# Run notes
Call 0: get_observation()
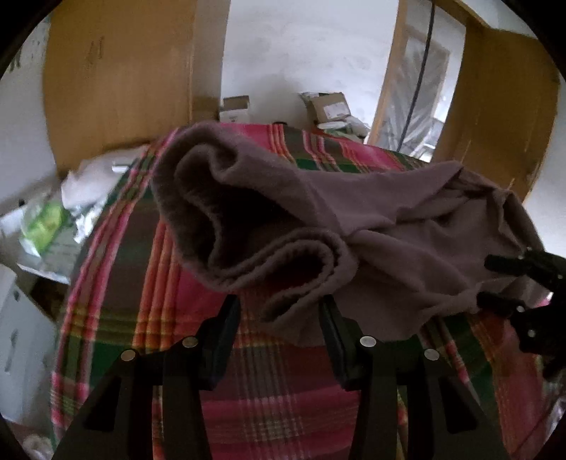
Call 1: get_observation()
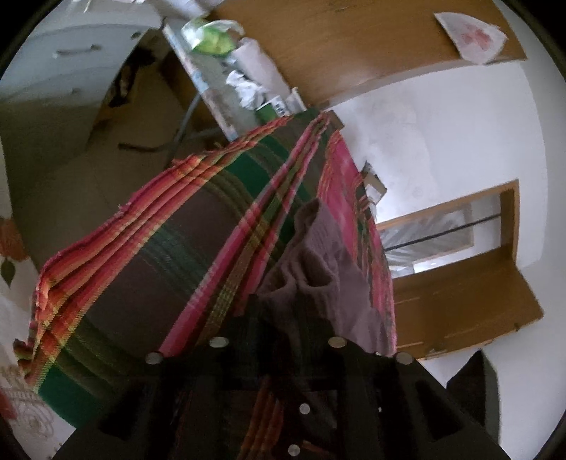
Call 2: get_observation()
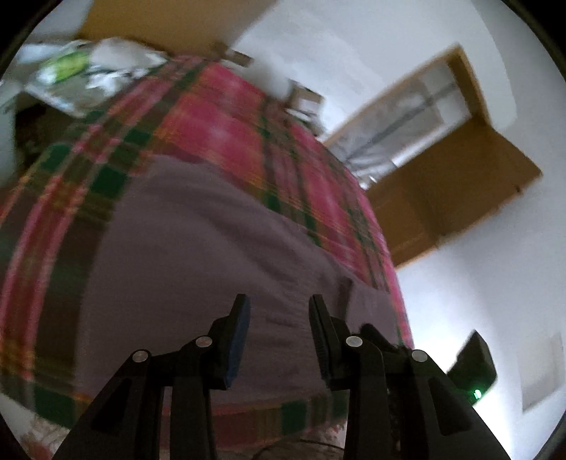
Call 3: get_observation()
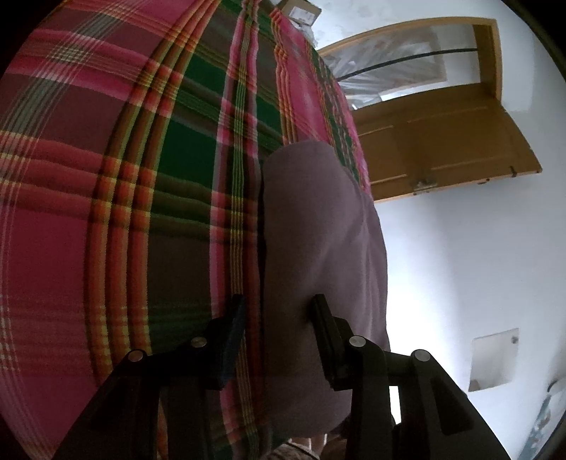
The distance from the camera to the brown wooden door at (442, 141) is 1109 millimeters.
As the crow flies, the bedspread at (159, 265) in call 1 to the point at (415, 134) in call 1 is 1597 millimeters.
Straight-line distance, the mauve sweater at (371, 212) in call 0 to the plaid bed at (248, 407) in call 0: 185 millimeters.
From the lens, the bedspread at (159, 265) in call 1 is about 92 millimeters away.
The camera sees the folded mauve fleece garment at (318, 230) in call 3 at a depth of 137 millimeters.
